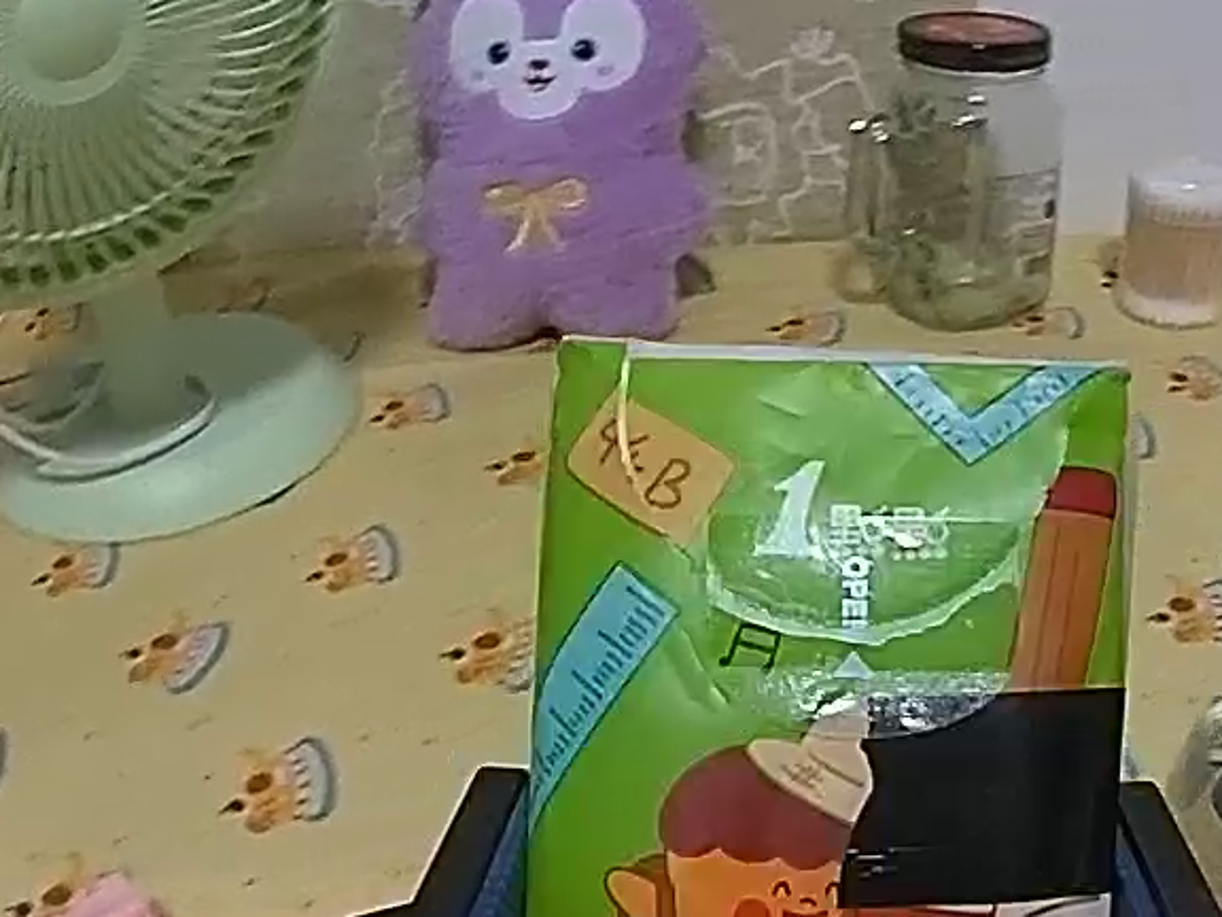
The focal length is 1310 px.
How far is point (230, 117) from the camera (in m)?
0.402
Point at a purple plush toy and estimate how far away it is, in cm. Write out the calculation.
Position in the image: (561, 39)
Opposite edges: (422, 119), (689, 102)
Apparent size = sqrt((689 - 422)^2 + (119 - 102)^2) = 268 px
True size ≈ 12.4 cm
Depth = focal length * true size / apparent size = 1310 * 12.4 / 268 = 60.6 cm
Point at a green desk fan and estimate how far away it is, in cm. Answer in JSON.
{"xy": [30, 1], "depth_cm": 32.0}
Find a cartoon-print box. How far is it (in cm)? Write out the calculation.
Position in the image: (832, 586)
Opposite edges: (533, 733), (1116, 765)
Apparent size = sqrt((1116 - 533)^2 + (765 - 733)^2) = 584 px
True size ≈ 4.9 cm
Depth = focal length * true size / apparent size = 1310 * 4.9 / 584 = 11.0 cm
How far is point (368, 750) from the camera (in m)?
0.373
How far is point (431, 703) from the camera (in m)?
0.393
